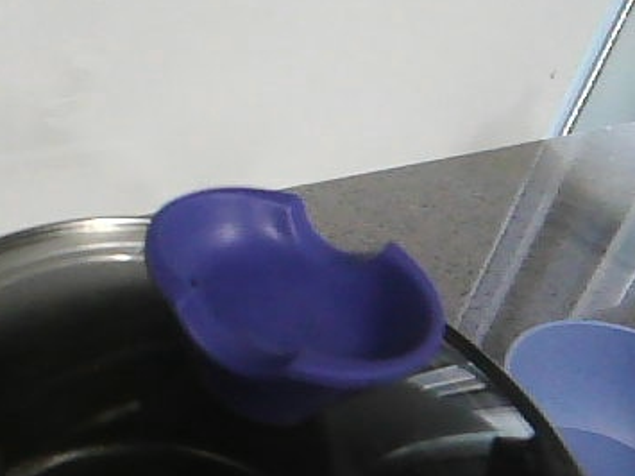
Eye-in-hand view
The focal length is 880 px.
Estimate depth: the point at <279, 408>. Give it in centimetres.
17.7 centimetres
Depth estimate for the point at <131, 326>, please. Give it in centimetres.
23.3 centimetres
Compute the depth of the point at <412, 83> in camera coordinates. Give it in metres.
0.626 metres
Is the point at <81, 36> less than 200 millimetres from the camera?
no
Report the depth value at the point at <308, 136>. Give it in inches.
23.0 inches
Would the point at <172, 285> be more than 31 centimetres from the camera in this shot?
no
